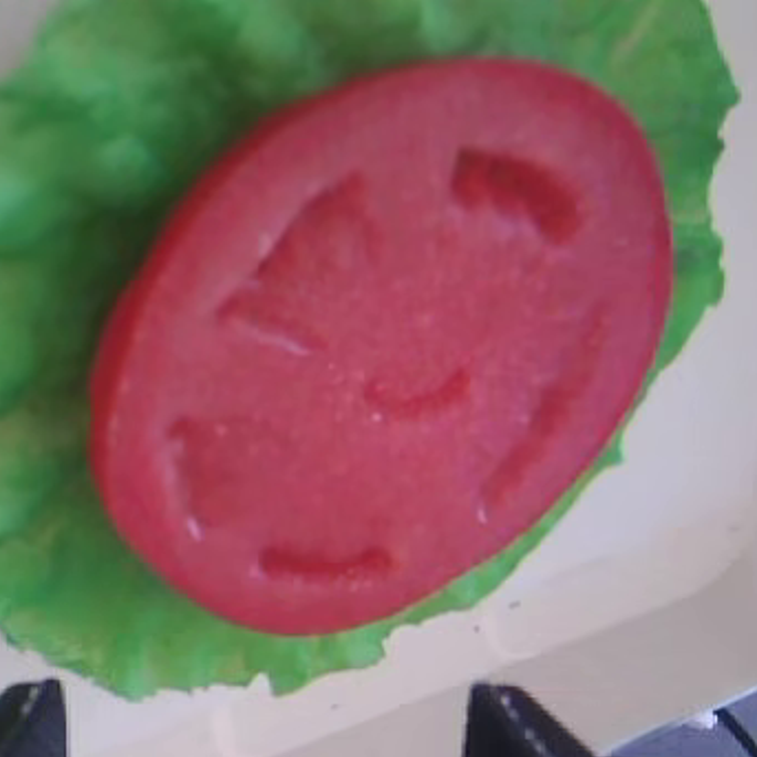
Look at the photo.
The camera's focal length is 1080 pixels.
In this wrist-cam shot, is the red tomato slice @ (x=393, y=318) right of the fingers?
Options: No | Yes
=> Yes
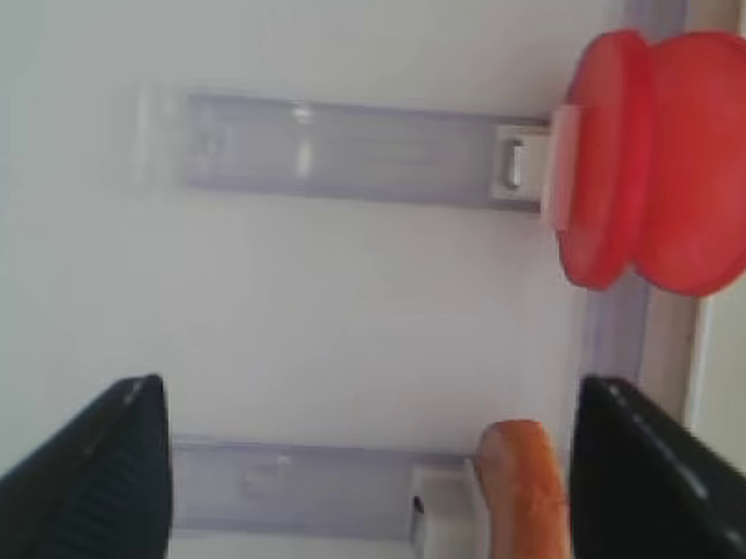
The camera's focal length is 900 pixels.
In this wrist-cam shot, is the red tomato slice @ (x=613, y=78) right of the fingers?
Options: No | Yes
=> Yes
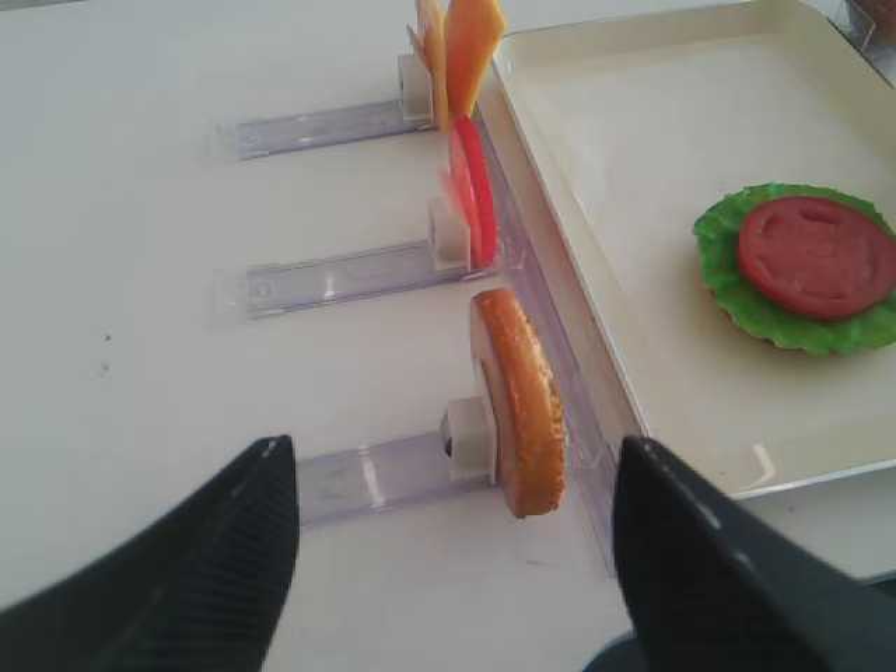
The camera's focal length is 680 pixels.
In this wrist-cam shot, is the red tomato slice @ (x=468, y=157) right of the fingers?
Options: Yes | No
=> Yes
